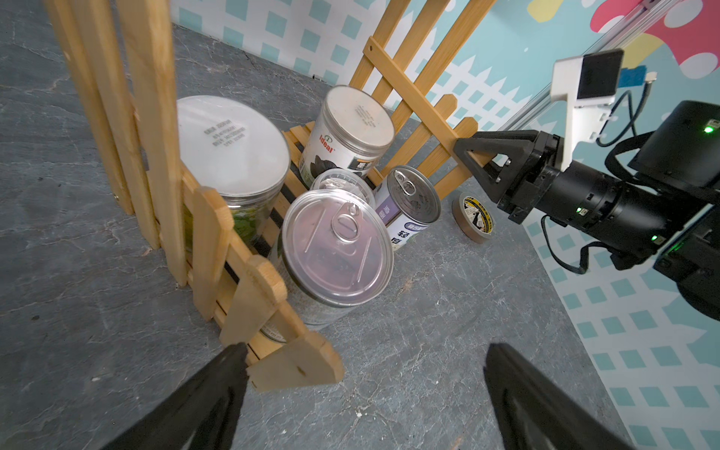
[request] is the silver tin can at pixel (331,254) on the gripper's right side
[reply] no
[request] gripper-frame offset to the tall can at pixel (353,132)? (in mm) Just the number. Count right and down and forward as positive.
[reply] -10, -46, 200
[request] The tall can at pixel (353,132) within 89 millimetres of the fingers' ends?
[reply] no
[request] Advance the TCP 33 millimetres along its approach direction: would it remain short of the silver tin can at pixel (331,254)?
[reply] yes
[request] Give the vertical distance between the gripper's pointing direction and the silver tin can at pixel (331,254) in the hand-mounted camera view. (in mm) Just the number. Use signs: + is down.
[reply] -1
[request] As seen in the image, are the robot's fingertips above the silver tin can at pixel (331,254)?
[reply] no
